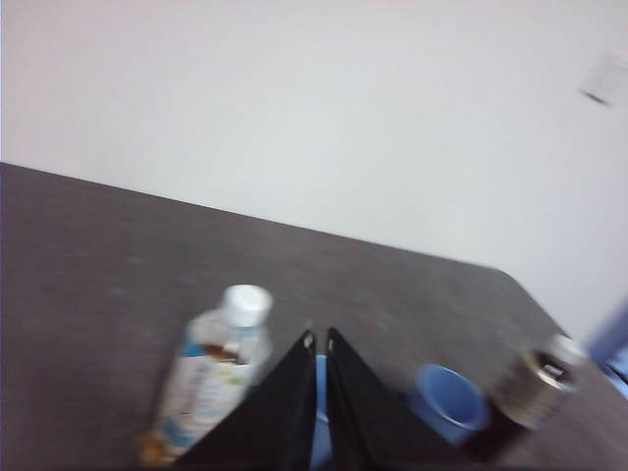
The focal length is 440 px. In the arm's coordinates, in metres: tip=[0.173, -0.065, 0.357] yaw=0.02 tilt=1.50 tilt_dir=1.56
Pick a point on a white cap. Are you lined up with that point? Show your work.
White cap: pixel (245, 306)
Spot straight below the gripper: below the picture
Error right in the picture: about -0.013 m
Error up in the picture: about 0.183 m
Picture right, in the arm's axes = (cos(yaw), sin(yaw)) = (cos(0.02), sin(0.02)) = (1.000, 0.020)
Picture up, in the arm's axes = (-sin(yaw), cos(yaw)) = (-0.020, 1.000)
Move = error right * picture right + error up * picture up = -0.013 * (1.000, 0.020) + 0.183 * (-0.020, 1.000) = (-0.017, 0.183) m
Goal = tip + move = (0.173, -0.065) + (-0.017, 0.183) = (0.156, 0.118) m
Distance to move = sqrt((-0.017)^2 + 0.183^2) = 0.184 m
Lined up (within 0.02 m)? 0.184 >= 0.02, so no
